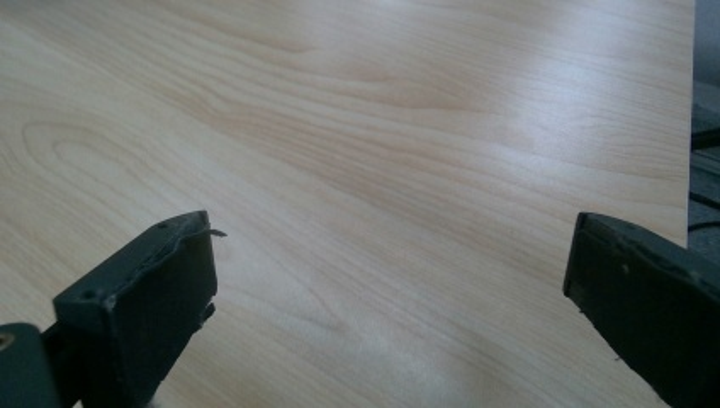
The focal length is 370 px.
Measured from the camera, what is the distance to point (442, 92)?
197mm

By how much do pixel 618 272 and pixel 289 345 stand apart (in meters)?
0.091

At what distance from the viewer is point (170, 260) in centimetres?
7.1

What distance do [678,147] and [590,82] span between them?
0.056 meters

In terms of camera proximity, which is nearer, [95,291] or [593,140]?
[95,291]

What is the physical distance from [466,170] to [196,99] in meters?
0.136

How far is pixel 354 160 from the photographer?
0.541ft

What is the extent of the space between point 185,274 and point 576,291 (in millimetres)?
88

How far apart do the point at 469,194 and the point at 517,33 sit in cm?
14.5

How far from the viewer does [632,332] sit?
71mm

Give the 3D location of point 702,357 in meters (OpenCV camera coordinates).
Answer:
(0.055, 0.025, 0.059)

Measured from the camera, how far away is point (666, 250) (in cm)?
6.9

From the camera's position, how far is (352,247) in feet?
0.455

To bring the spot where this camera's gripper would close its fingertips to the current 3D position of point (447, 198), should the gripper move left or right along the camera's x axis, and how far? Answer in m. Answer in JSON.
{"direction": "right", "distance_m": 0.028}

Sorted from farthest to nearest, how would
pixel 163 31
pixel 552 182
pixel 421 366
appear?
pixel 163 31, pixel 552 182, pixel 421 366

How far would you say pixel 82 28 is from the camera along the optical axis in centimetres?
21.9

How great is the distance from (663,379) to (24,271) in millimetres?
181

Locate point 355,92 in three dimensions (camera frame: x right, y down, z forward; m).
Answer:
(-0.002, -0.058, 0.193)

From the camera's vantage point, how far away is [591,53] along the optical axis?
22.8 centimetres

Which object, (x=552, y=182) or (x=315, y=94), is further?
(x=315, y=94)

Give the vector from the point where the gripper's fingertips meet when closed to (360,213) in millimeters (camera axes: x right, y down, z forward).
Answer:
(-8, -3, 36)

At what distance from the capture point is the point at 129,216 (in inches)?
5.60

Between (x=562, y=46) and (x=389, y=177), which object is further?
(x=562, y=46)

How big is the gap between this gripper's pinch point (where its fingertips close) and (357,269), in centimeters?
2.9

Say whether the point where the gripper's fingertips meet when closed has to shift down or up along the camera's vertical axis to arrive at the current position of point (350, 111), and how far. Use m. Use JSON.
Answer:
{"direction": "up", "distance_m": 0.053}

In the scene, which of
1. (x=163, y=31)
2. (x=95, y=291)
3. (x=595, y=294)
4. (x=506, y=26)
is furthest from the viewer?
(x=506, y=26)

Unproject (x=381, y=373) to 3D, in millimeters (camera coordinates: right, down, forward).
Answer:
(7, 52, 113)
